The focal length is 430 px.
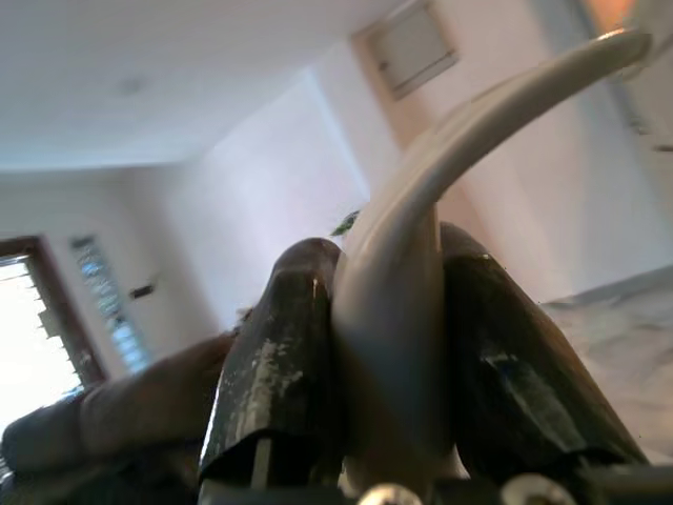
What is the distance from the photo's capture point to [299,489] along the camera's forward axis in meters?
0.088

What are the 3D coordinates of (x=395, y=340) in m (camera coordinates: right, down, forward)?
(0.009, 0.014, 0.066)

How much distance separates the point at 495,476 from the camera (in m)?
0.076

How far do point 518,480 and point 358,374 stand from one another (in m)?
0.045

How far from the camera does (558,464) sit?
0.082 m

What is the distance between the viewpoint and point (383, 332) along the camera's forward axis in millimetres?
65

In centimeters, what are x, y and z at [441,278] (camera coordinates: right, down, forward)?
(1.6, 0.5, 6.5)

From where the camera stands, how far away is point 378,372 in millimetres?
66

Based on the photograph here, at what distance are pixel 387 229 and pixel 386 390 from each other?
0.025 meters

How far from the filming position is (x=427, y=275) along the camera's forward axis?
0.206 feet

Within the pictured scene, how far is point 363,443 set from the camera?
0.223 ft

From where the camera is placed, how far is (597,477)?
76mm

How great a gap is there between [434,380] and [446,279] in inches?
0.63

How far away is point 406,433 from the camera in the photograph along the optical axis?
6.7cm

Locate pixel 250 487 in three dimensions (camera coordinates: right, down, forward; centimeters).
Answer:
(-1.9, 5.3, 9.3)
